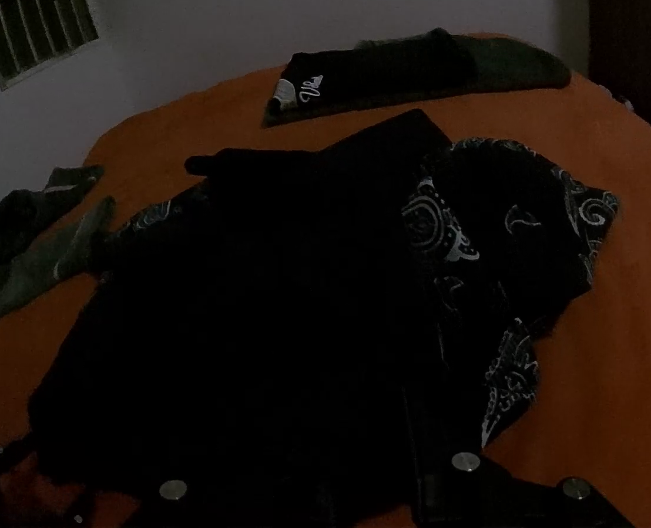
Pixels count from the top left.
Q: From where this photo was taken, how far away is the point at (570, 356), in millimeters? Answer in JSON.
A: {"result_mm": 198}
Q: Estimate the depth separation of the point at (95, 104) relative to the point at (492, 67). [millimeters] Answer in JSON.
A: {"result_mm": 544}
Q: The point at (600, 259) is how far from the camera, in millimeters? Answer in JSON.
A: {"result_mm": 244}
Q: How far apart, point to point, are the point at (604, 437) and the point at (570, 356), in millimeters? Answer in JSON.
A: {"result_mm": 63}
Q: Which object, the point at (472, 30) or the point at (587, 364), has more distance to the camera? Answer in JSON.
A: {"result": "point at (472, 30)"}
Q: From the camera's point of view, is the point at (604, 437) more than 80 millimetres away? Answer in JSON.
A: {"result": true}
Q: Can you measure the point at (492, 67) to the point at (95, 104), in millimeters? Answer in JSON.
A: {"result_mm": 1328}
